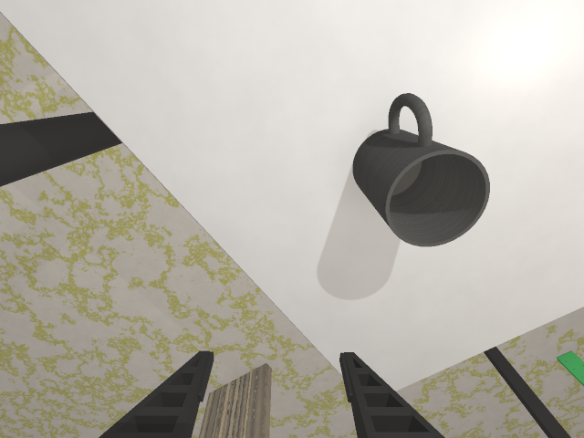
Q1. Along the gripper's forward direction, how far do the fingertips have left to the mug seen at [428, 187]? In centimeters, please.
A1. 17.5 cm.

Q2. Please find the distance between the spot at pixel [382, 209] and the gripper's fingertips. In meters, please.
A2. 0.137 m.

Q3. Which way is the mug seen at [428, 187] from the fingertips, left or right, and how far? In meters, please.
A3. Right by 0.152 m.

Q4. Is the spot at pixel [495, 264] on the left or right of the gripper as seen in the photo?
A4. Right.

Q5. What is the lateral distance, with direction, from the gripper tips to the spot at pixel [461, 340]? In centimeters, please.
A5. Right by 27.0 cm.

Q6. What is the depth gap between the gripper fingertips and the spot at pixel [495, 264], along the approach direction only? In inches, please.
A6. 8.5 in.

